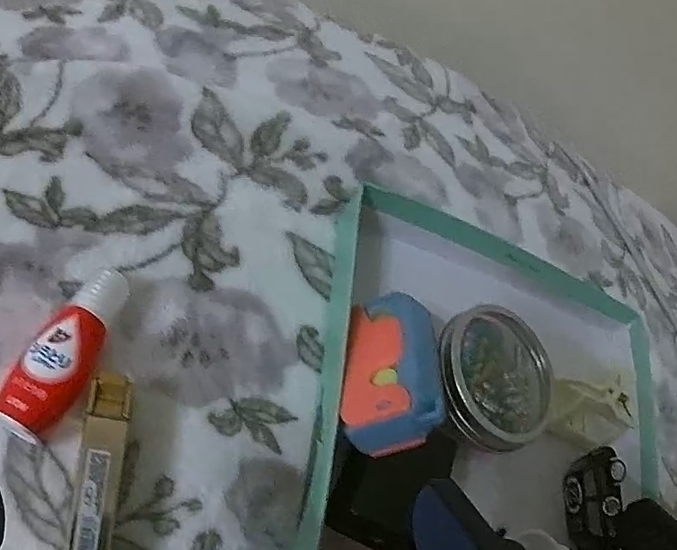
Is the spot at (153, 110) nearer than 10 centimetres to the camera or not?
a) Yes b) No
b
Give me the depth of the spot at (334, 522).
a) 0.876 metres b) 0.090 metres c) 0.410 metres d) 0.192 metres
d
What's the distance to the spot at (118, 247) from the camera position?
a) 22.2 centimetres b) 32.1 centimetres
a
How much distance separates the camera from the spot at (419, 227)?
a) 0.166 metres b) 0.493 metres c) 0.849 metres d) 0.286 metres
d
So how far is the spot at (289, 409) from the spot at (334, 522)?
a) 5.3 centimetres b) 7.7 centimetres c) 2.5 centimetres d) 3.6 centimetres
a
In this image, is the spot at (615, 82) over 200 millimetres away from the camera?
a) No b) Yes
b
